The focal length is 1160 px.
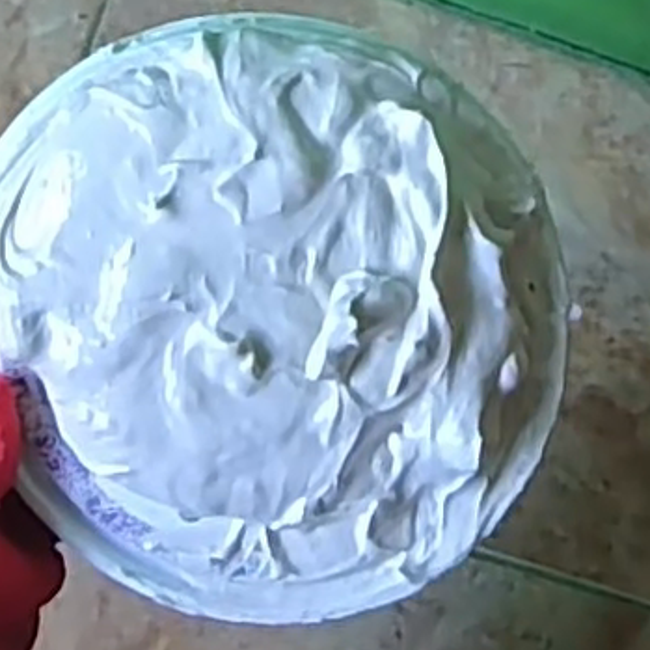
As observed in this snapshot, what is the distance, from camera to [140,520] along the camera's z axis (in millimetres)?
349

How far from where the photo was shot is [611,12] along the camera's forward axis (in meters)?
0.50

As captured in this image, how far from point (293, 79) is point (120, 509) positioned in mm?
140

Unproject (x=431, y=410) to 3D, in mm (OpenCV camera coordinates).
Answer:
(29, 23, 317)

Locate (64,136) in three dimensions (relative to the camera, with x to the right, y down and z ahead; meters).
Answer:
(-0.071, -0.051, 0.310)

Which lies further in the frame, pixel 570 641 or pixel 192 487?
pixel 570 641

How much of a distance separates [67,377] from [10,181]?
0.06 metres

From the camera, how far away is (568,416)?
562mm

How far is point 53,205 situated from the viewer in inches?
12.18

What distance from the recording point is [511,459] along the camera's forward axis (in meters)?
0.34

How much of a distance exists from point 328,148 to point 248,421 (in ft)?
0.25

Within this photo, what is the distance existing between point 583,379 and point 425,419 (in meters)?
0.27

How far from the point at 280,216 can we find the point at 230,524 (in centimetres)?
10.0

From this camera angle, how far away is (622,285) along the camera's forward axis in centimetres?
56.6

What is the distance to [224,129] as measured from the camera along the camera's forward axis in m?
0.30

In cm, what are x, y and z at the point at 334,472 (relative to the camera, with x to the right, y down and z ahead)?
(0.2, 4.1, 32.6)

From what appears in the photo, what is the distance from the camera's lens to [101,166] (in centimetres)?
30.5

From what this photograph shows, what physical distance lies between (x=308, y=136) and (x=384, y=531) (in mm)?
120

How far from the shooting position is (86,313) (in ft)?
1.02

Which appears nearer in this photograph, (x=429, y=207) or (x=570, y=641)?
(x=429, y=207)
